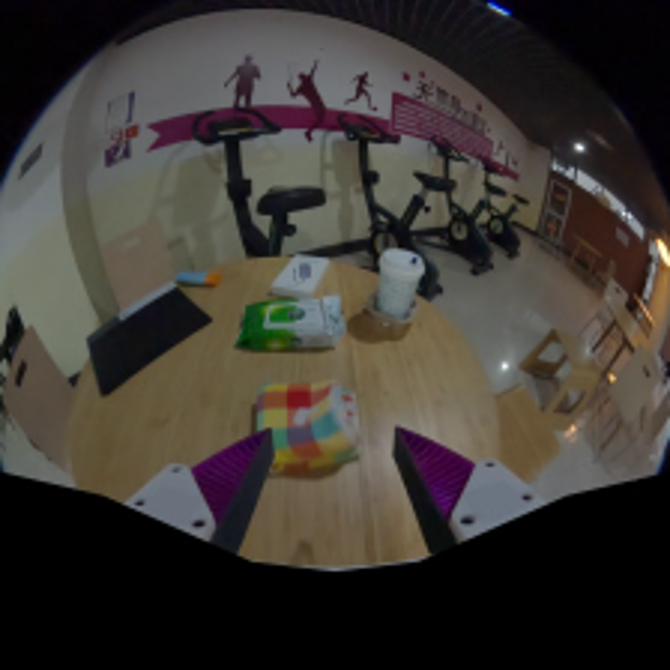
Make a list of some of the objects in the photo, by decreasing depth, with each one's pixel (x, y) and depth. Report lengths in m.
1. black exercise bike: [498, 225]; 3.335 m
2. black exercise bike: [465, 237]; 2.681 m
3. black exercise bike: [387, 231]; 1.914 m
4. wooden chair: [136, 261]; 1.012 m
5. black exercise bike: [231, 133]; 1.010 m
6. orange and blue object: [192, 279]; 0.652 m
7. white box: [300, 279]; 0.638 m
8. green wet wipes pack: [312, 321]; 0.498 m
9. white paper cup: [402, 273]; 0.465 m
10. black folder: [121, 348]; 0.442 m
11. colorful checkered cloth: [303, 423]; 0.326 m

